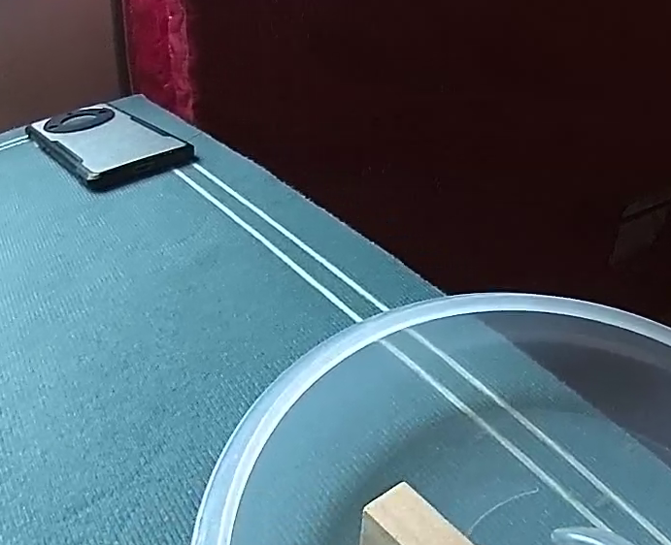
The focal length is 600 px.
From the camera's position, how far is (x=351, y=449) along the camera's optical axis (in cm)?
18.5

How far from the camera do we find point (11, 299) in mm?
254

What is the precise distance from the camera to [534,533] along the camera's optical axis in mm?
166

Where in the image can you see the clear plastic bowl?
[224, 481]

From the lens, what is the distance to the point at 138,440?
0.624ft

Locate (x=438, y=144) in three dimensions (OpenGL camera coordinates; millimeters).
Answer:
(104, 137, -618)

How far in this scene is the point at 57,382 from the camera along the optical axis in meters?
0.211

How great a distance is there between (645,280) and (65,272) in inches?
49.46

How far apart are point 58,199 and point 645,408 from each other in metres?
0.332

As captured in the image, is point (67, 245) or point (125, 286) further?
point (67, 245)

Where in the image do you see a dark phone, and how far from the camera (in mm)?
(113, 151), 373 mm

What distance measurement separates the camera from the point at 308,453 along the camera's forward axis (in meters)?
0.167

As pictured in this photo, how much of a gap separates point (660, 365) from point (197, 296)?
0.195m

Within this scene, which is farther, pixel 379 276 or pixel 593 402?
pixel 379 276

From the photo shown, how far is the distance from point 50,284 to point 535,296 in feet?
0.707

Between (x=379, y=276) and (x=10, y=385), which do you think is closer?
(x=10, y=385)

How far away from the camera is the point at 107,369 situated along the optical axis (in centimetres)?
21.8

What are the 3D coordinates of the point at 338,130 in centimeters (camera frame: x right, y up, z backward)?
(0.0, 12.9, -53.3)

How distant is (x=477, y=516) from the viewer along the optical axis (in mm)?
171
